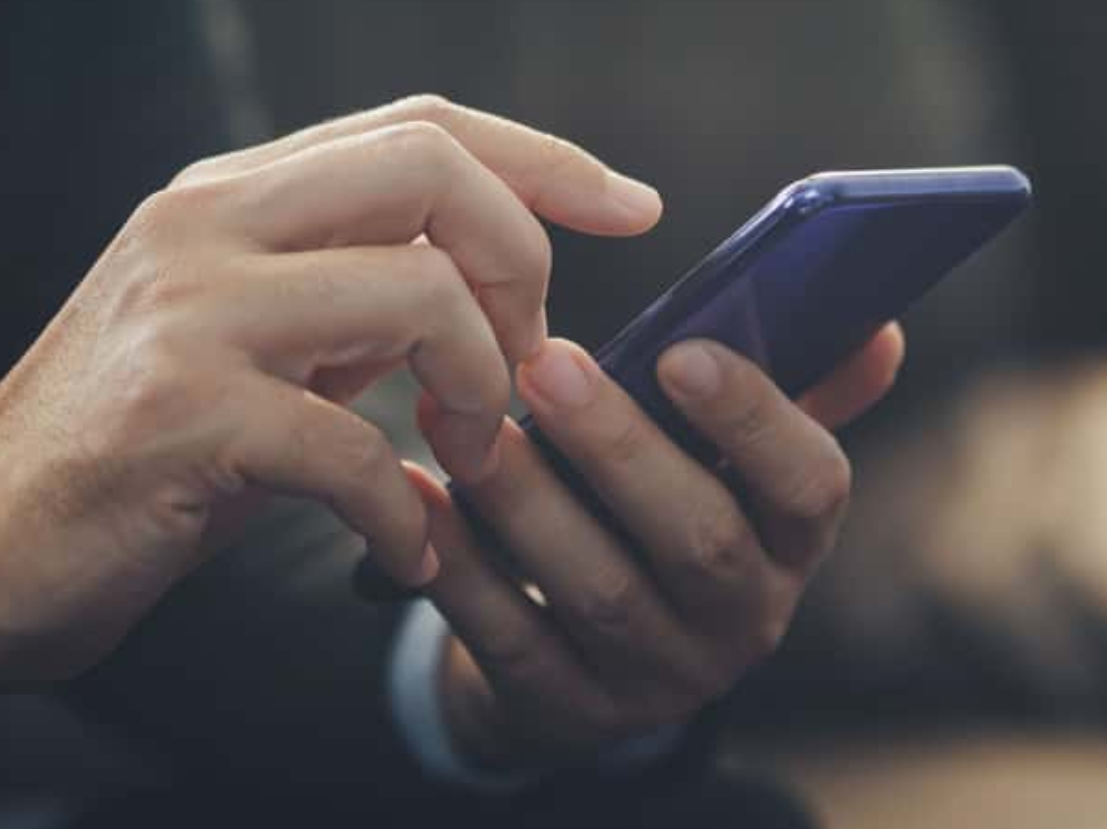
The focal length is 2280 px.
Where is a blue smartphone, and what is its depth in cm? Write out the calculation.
Location: (804, 284)
Edges: (358, 573), (1002, 164)
Size in pixels = √((1002 − 358)² + (573 − 164)²) = 763 px
Physical size ≈ 13.9 cm
Distance from the camera = focal length × physical size / size in pixels = 2280 × 13.9 / 763 = 41.5 cm
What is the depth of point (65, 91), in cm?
60.3
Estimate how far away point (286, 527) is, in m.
0.589
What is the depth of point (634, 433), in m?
0.433
